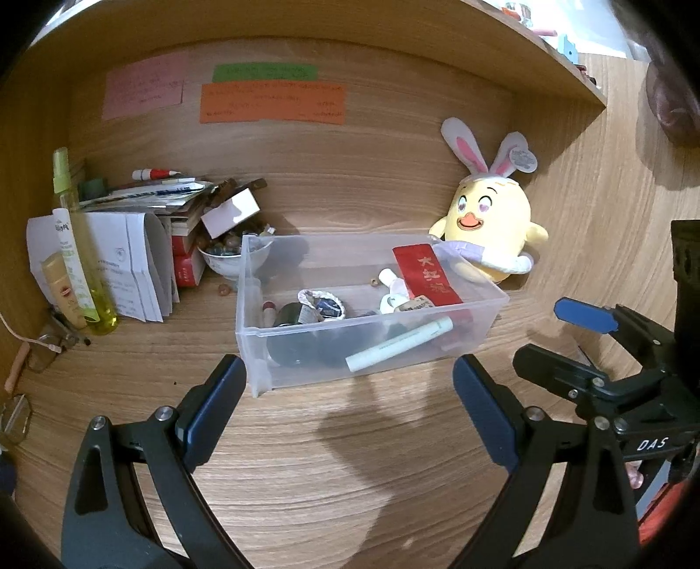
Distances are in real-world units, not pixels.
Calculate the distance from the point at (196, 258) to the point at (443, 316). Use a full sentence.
The point at (196, 258) and the point at (443, 316) sit about 29.7 cm from each other.
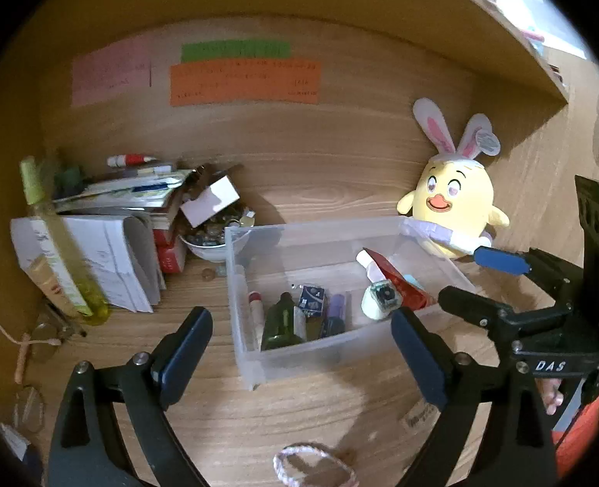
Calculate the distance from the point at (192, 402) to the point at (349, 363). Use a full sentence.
The point at (192, 402) and the point at (349, 363) sit about 16.4 cm from each other.
